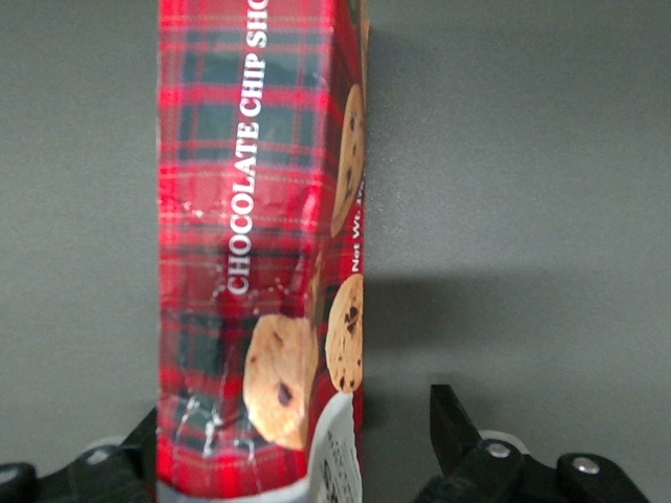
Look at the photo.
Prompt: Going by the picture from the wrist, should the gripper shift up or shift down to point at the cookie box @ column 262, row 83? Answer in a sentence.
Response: In this camera frame, the fingers aim at the cookie box once they move up.

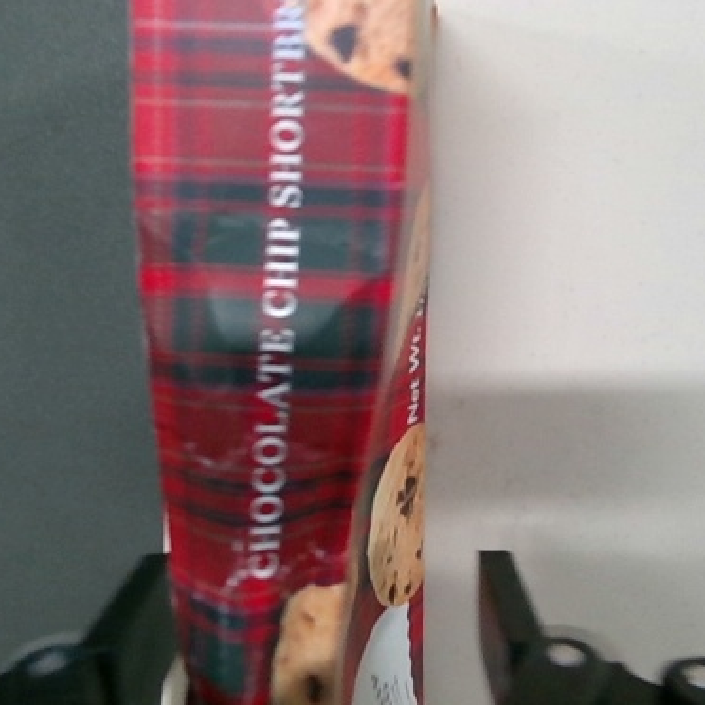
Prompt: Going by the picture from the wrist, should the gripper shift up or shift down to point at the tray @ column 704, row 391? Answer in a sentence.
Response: In this camera frame, the fingers aim at the tray once they move up.

